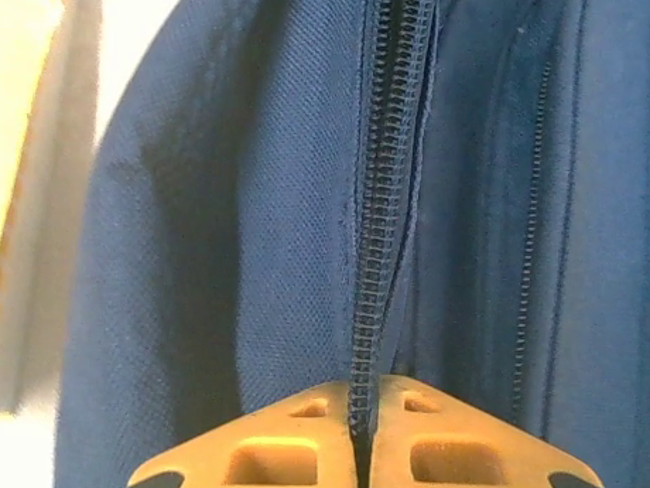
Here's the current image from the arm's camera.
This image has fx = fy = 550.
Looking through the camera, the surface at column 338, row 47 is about 4.2 inches away.
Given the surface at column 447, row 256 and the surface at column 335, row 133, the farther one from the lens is the surface at column 447, row 256.
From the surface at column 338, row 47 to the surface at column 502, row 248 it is 2.6 inches.
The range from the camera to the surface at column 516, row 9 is 6.0 inches.
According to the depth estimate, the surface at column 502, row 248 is 5.4 inches from the camera.
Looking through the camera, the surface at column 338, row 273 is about 4.2 inches away.
